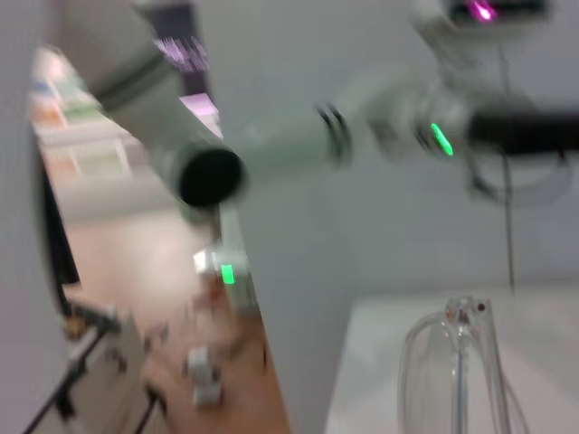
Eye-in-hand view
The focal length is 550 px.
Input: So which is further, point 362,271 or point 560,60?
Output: Point 362,271.
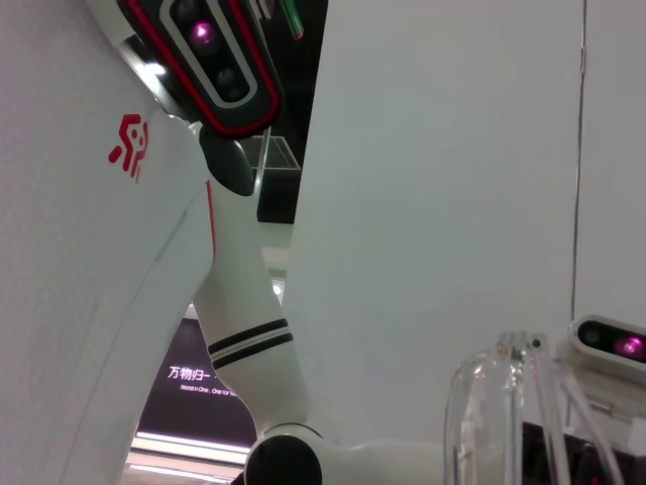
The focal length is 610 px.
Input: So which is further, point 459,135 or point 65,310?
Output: Point 459,135.
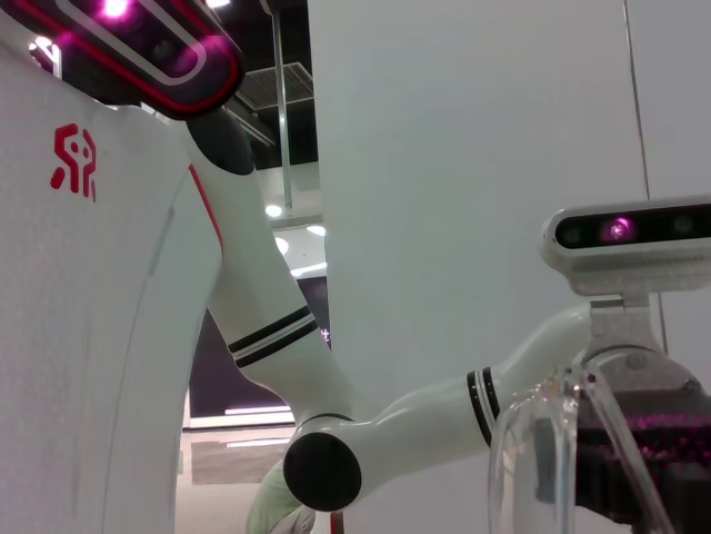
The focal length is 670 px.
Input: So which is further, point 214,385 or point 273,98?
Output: Point 214,385.
